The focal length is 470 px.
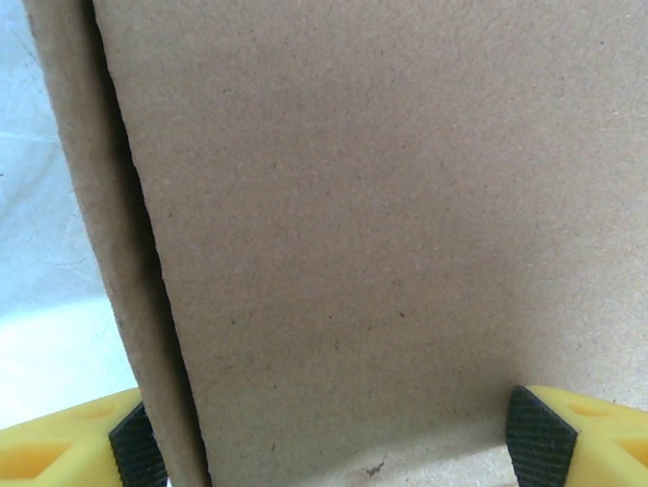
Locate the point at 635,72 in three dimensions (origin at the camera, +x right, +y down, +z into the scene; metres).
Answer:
(0.053, -0.029, 0.077)

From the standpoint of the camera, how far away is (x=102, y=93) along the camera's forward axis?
0.064m

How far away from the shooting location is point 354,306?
77 mm

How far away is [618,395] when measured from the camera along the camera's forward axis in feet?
0.319

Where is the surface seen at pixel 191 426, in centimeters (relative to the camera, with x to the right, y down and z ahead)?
(-2.2, 3.1, 8.0)

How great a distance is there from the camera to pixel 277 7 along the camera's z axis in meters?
0.062

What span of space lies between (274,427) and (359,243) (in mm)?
35

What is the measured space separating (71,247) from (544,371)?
11.1cm

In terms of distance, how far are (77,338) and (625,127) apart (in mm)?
131

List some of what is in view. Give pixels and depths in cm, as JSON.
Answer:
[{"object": "paper box", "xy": [415, 184], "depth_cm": 7.4}]

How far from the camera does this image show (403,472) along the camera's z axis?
0.297ft

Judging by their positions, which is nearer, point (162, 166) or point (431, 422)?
point (162, 166)

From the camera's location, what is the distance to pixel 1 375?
4.69 inches

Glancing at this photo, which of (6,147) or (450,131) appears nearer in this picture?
(450,131)

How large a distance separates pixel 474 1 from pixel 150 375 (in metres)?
0.074

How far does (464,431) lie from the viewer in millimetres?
90

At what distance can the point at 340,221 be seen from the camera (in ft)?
0.238

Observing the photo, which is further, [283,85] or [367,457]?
[367,457]
